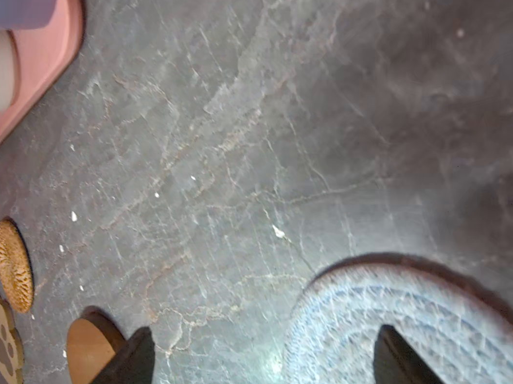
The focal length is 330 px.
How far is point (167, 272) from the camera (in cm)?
22.0
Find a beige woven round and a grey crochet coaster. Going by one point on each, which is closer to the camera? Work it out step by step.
Beige woven round: at (14, 271), depth ≈ 39.0 cm
Grey crochet coaster: at (494, 370), depth ≈ 11.4 cm
Comparison: 11.4 < 39.0
Closer: grey crochet coaster
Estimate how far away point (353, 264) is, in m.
0.141
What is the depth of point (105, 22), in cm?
22.5
